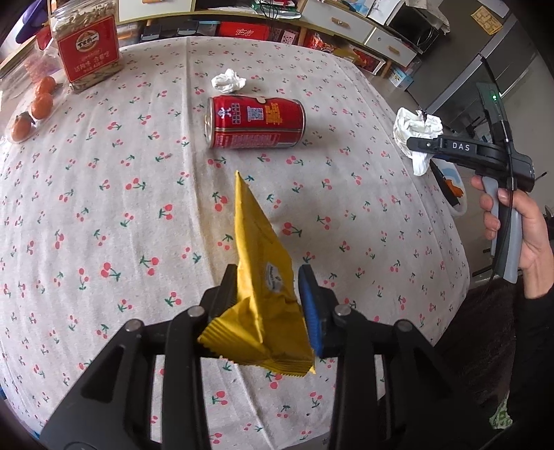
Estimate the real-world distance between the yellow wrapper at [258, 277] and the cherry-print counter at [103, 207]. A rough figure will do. Approximately 15 centimetres
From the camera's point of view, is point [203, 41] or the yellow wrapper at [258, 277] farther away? Point [203, 41]
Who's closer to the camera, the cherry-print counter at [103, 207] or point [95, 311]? Point [95, 311]
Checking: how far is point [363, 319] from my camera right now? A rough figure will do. Approximately 7 centimetres
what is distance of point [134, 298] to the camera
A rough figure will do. Approximately 13 centimetres
